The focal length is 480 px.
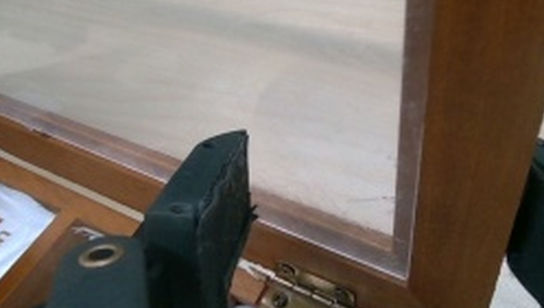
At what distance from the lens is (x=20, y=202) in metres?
0.185

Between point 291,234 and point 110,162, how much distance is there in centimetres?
7.4

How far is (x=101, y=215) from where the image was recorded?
0.161m

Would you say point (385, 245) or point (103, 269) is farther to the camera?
point (385, 245)

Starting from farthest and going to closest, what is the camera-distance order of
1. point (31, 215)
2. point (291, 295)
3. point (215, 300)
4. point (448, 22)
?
point (31, 215)
point (291, 295)
point (215, 300)
point (448, 22)

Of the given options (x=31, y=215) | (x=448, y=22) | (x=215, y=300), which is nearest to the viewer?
(x=448, y=22)

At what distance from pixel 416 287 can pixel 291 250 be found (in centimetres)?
3.1

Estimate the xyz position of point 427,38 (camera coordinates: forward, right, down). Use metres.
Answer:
(0.058, 0.020, -0.015)

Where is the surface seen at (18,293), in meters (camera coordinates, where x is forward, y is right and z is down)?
(0.154, -0.075, 0.042)

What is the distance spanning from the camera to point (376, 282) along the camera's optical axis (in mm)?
94

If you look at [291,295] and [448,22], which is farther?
[291,295]

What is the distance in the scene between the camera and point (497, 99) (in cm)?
5.8

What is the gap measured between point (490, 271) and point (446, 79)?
38 millimetres

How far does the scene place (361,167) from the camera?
0.277ft

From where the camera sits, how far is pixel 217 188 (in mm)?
78

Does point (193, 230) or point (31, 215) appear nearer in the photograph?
point (193, 230)

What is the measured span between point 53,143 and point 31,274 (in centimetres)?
4.3

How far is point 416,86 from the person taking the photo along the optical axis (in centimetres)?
6.5

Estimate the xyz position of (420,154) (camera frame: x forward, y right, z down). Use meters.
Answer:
(0.070, 0.023, 0.000)

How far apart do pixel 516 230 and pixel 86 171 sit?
13.7 centimetres

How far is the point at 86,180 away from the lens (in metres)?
0.170

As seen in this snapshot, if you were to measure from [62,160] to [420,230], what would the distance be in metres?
0.134

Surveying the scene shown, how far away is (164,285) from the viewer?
72 mm
